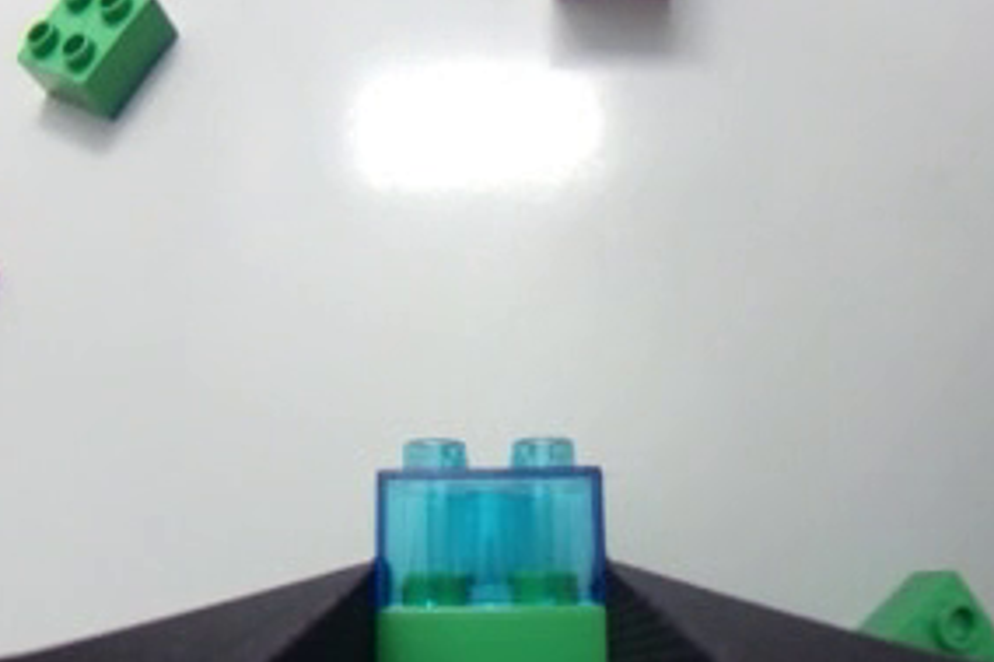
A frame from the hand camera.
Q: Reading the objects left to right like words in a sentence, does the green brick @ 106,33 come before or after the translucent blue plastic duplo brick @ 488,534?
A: Before
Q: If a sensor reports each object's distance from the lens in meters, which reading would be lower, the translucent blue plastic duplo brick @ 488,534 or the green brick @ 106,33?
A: The translucent blue plastic duplo brick
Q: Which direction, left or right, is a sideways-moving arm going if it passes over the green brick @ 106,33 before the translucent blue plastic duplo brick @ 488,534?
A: Right
